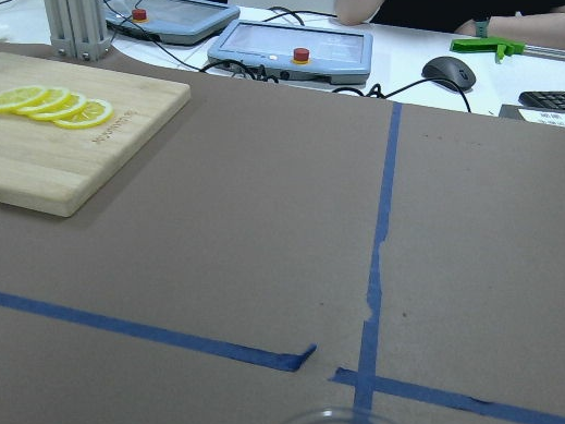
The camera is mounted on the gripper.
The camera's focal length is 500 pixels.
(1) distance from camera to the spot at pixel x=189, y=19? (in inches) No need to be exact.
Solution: Around 41in.
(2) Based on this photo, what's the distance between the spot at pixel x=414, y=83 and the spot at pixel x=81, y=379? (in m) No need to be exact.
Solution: Around 0.80m.
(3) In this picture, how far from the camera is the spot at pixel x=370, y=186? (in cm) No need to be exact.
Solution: Around 46cm.
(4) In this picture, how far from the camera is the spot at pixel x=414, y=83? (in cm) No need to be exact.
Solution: Around 92cm.
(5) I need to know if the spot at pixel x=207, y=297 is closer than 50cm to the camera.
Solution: Yes.
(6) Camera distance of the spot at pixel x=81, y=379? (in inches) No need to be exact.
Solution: Around 11in.
